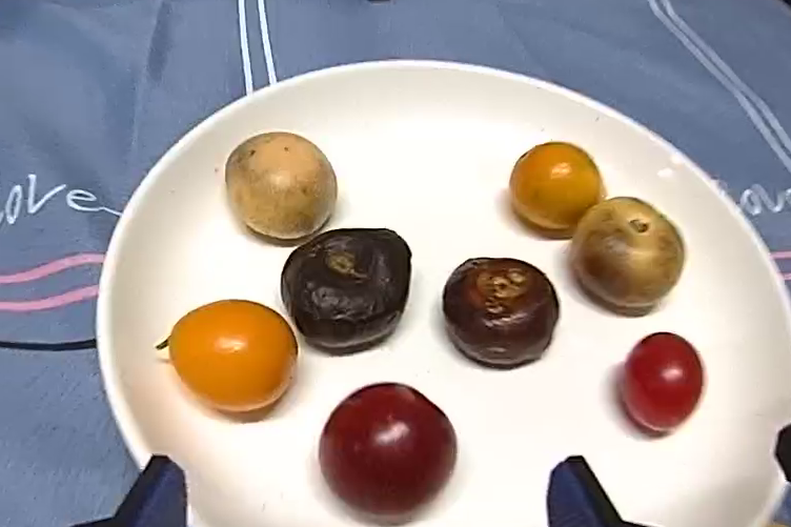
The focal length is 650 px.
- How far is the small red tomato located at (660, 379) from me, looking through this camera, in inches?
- 7.6in
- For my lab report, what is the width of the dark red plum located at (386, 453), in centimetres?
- 3.7cm
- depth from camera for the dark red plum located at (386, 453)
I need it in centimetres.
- 16.7cm
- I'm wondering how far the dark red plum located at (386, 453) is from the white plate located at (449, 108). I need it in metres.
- 0.185m
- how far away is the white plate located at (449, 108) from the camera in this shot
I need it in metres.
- 0.295m
